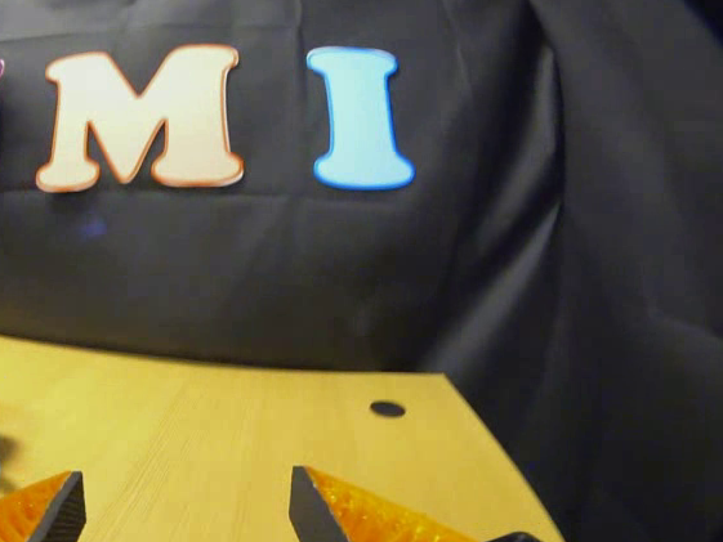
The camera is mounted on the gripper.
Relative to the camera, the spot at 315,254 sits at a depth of 0.743 metres.
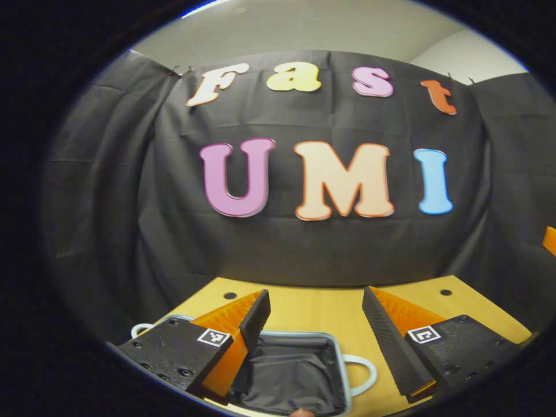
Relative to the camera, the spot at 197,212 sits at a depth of 0.727 metres.
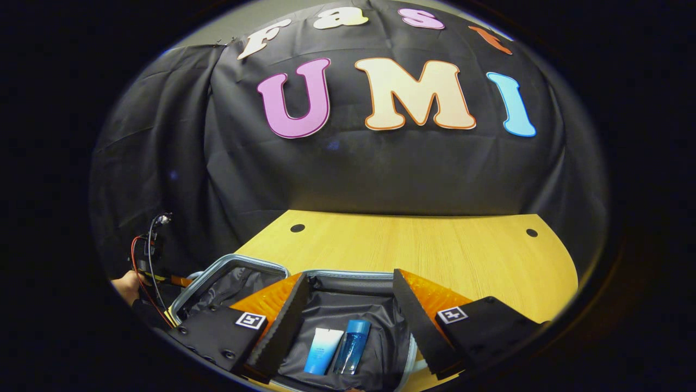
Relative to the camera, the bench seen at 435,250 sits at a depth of 0.436 metres.
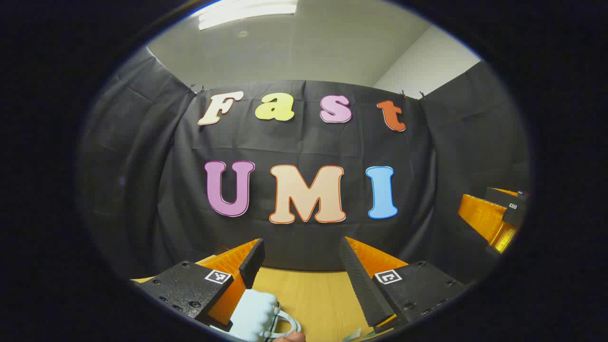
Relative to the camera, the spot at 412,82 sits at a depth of 1.182 metres.
